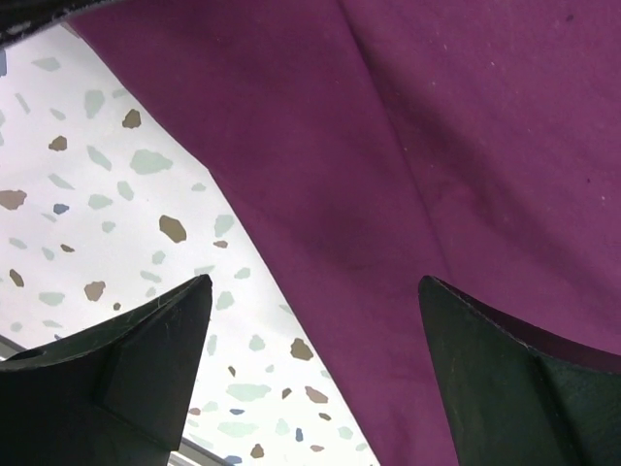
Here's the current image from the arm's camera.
Question: How long is a straight line from the fingertips to the maroon cloth located at <386, 141>? Answer in millimetres. A rough figure will do.
Answer: 86 millimetres

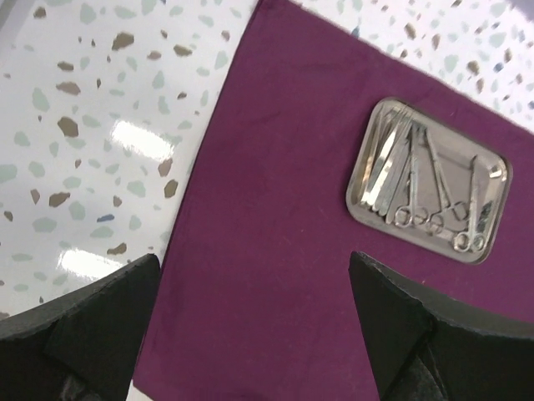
Question: How long is a straight line from the fingertips to the maroon cloth located at <254, 319>? Answer in millimetres. A rough figure will do.
Answer: 246 millimetres

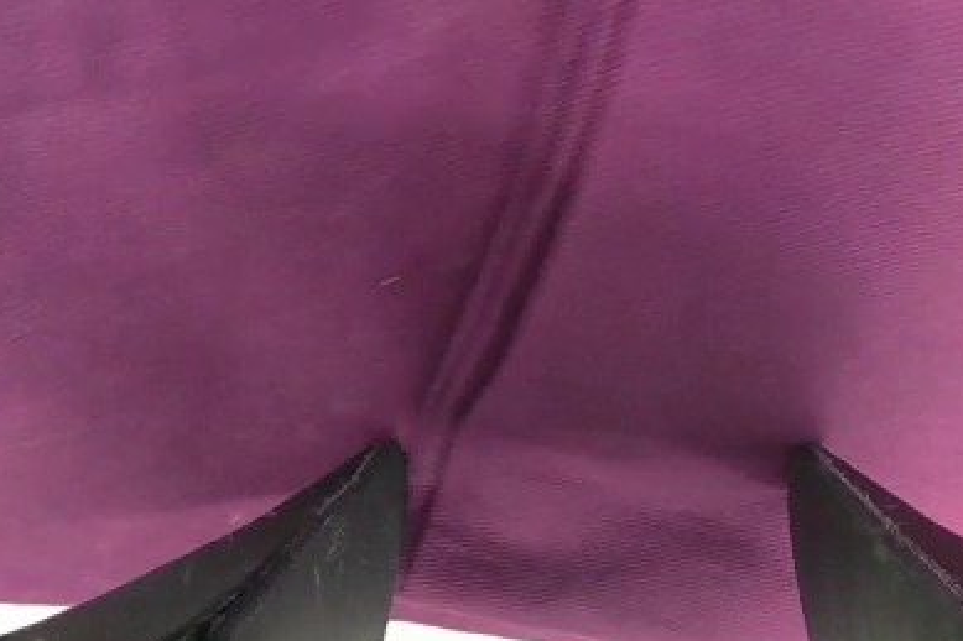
Question: How long is a straight line from the fingertips to the maroon cloth located at <607, 124>? Answer in millimetres. A rough figure will do.
Answer: 56 millimetres

